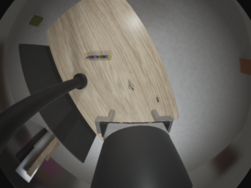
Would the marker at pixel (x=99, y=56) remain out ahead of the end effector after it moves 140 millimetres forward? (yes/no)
Yes.
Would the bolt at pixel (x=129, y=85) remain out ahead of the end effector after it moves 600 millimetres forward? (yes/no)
No.
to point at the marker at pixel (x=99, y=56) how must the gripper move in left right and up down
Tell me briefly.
Roughly 145 millimetres to the left and 129 millimetres up.
